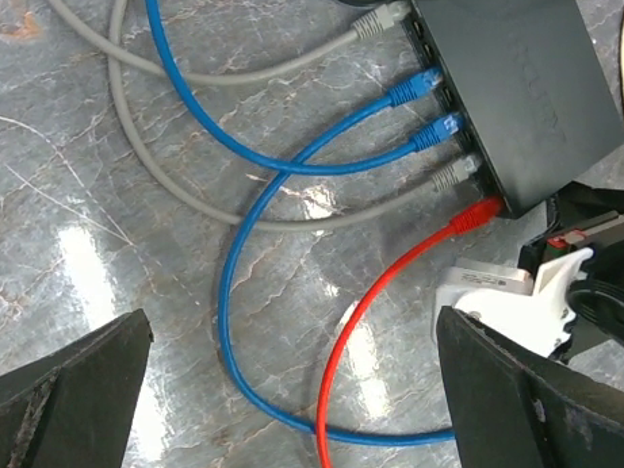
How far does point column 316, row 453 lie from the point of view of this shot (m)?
0.340 metres.
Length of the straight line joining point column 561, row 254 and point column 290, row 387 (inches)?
6.9 inches.
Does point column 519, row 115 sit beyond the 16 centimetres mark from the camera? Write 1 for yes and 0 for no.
1
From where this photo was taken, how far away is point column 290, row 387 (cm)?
33.0 centimetres.
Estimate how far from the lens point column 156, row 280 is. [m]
0.299 metres.
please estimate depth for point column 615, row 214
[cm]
27.2 centimetres.
